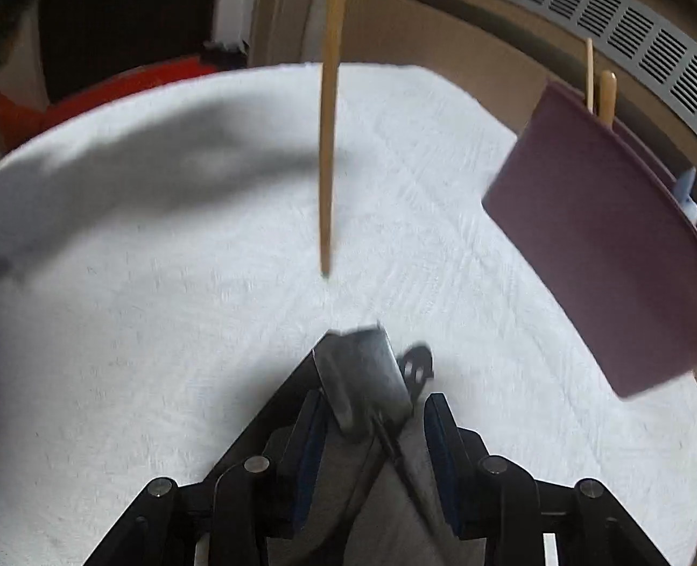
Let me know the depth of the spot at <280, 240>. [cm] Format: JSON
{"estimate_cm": 16.2}
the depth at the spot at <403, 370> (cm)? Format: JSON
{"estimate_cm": 13.5}
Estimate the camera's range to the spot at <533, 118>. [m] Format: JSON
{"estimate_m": 0.159}
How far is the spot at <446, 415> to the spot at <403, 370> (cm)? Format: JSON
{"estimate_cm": 4.0}
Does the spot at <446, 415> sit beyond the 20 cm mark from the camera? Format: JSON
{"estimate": false}
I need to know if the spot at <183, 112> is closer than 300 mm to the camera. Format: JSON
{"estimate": true}
